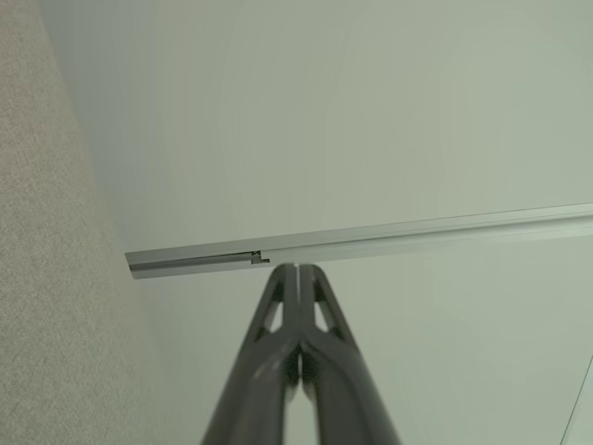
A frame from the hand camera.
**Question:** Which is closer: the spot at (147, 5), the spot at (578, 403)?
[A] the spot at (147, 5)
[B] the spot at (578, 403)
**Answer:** [A] the spot at (147, 5)

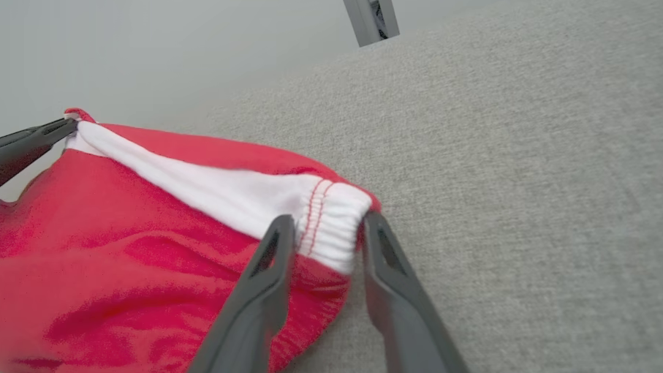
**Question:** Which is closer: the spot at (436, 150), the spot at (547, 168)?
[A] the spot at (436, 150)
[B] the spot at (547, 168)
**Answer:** [B] the spot at (547, 168)

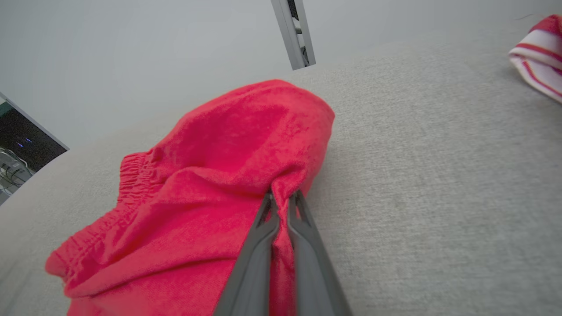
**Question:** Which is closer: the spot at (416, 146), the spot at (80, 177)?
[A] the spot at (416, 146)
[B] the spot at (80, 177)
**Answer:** [A] the spot at (416, 146)

